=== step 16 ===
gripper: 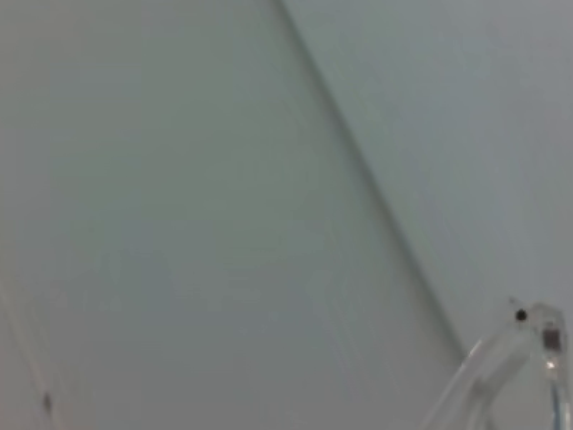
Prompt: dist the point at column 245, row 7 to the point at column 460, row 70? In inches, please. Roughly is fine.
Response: around 7 inches

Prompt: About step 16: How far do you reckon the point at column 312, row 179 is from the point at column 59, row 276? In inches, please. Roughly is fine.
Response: around 7 inches

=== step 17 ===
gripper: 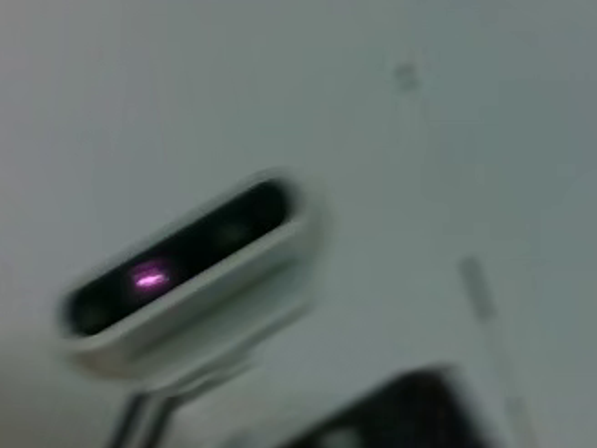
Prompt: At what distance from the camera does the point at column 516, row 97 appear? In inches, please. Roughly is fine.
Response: around 28 inches

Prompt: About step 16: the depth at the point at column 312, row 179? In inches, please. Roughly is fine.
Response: around 24 inches

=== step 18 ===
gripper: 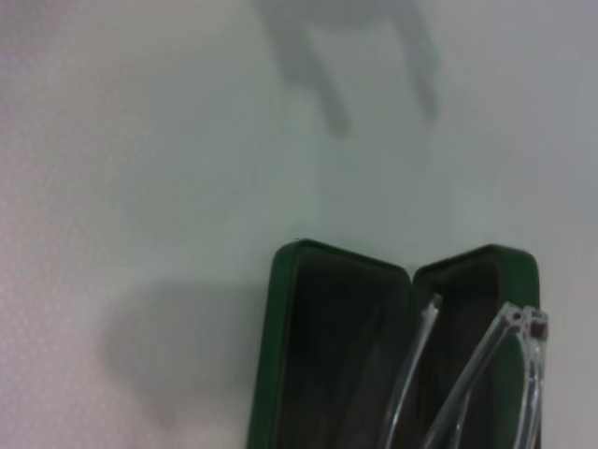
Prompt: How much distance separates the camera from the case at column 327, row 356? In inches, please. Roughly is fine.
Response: around 9 inches

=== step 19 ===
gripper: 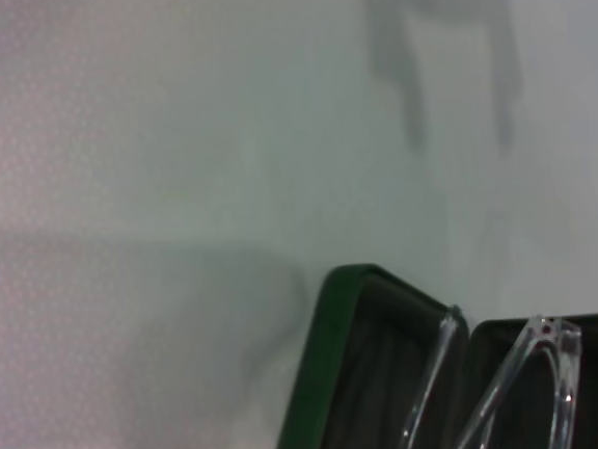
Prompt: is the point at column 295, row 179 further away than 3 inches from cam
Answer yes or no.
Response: yes

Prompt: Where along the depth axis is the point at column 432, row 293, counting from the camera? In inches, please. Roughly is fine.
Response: around 10 inches

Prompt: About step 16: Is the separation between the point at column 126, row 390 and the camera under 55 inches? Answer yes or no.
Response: yes

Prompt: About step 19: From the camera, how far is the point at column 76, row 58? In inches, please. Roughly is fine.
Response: around 6 inches

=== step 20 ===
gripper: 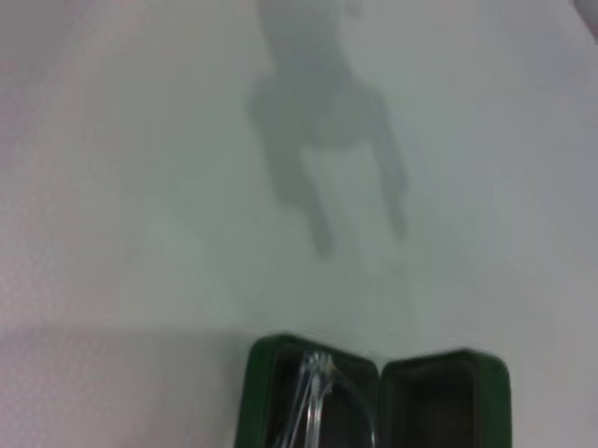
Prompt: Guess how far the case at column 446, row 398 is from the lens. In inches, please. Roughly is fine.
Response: around 8 inches

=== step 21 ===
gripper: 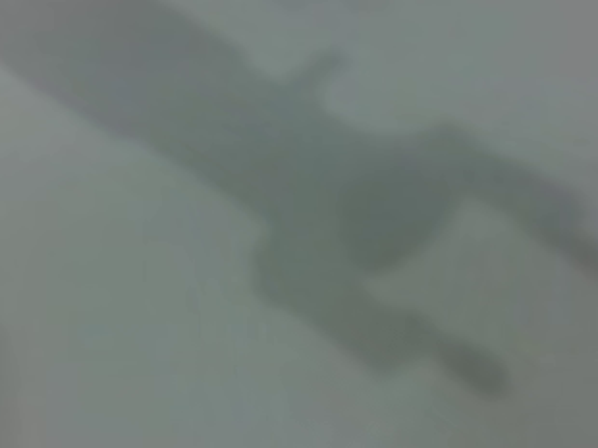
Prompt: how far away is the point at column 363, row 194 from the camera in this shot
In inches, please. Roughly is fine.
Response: around 15 inches

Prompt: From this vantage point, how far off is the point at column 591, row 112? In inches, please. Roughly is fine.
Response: around 17 inches

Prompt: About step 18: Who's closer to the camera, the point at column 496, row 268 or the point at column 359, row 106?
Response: the point at column 496, row 268

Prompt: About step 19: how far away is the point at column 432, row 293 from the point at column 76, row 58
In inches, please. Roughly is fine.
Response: around 6 inches

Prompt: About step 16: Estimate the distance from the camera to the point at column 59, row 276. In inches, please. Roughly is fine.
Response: around 23 inches

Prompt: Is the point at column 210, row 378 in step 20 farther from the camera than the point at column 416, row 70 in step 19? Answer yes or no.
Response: no

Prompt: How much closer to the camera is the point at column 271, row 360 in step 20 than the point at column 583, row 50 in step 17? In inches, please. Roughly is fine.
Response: 19 inches

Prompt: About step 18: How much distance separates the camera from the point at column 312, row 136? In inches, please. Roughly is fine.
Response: around 10 inches

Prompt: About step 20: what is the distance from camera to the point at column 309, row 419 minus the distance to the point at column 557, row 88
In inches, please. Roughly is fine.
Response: around -12 inches

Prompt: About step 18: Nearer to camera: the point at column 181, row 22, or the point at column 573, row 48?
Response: the point at column 181, row 22

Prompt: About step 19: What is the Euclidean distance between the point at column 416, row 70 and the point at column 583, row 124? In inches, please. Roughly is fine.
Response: around 6 inches

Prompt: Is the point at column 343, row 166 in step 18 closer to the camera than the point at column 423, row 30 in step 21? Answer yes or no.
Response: yes

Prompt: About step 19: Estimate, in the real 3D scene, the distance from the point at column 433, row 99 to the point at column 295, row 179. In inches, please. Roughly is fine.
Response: around 3 inches

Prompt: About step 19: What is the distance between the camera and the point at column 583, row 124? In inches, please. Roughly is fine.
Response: around 14 inches

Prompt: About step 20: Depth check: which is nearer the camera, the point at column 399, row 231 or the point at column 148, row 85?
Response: the point at column 148, row 85

